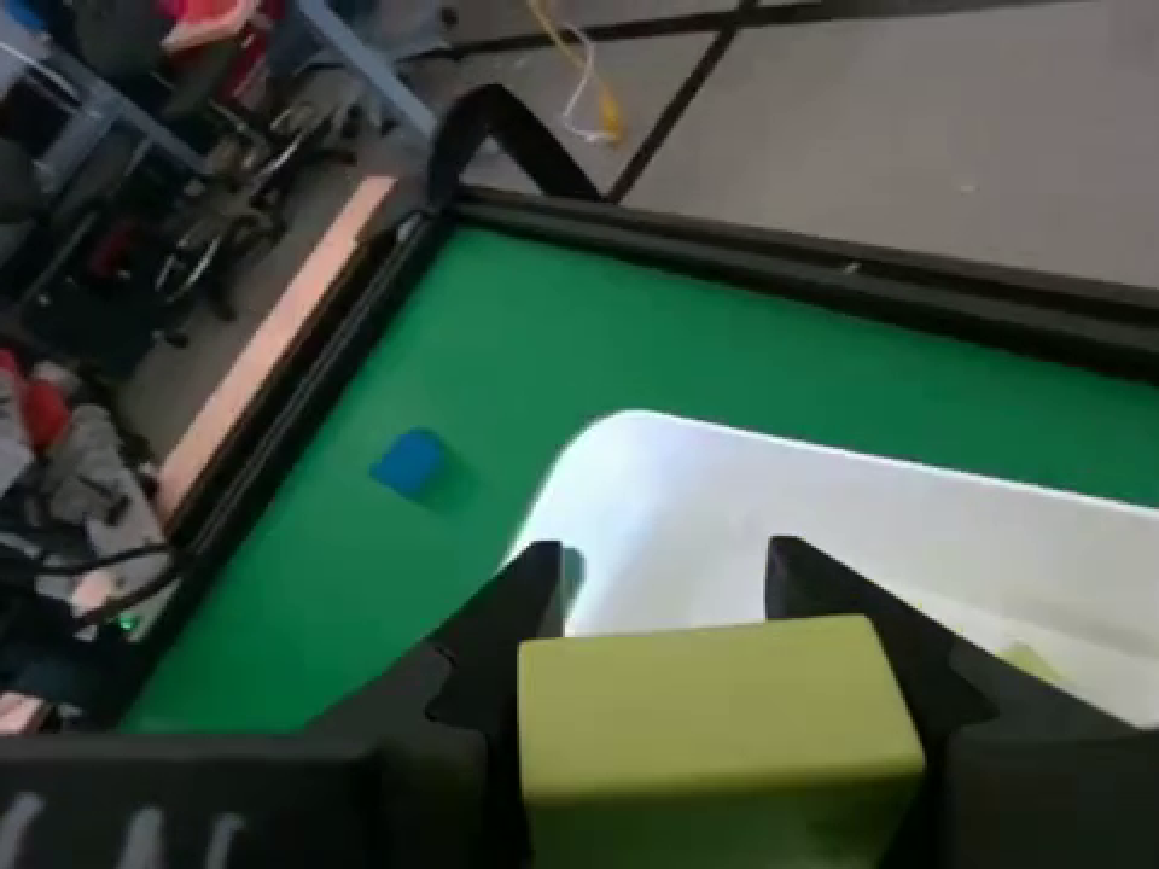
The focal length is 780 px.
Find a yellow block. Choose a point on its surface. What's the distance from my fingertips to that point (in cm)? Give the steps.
Where the fingertips would meet: at (654, 572), depth ≈ 10.9 cm
Yellow block: at (720, 710), depth ≈ 6.4 cm
Ahead = object depth - fingertip depth = 6.4 - 10.9 = -4.5 cm
Right of the fingertips ≈ 0.1 cm
Down from the fingertips ≈ 0.4 cm
Total distance = √(ahead² + right² + down²) = √((-4.5)² + 0.1² + 0.4²) = 4.5 cm
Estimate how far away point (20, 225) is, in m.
2.906
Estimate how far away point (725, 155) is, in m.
1.596
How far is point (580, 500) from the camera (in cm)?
22.4
